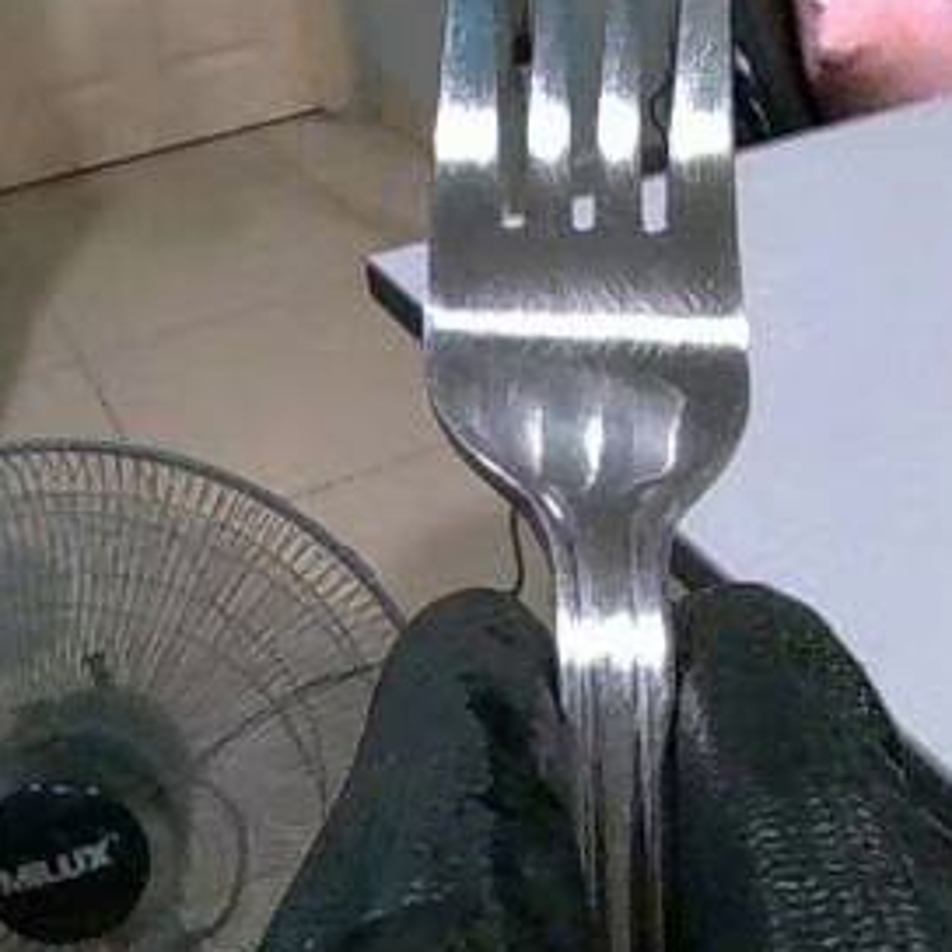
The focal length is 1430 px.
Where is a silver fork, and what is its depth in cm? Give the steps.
Position in the image: (582, 344)
Opposite edges: (430, 389), (748, 373)
Size in the image = √((748 - 430)² + (389 - 373)²) = 318 px
Real size ≈ 2.5 cm
Distance = focal length × real size / size in the image = 1430 × 2.5 / 318 = 11.2 cm
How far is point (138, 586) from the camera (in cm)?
75.8
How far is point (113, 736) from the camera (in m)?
0.76
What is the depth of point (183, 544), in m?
0.75
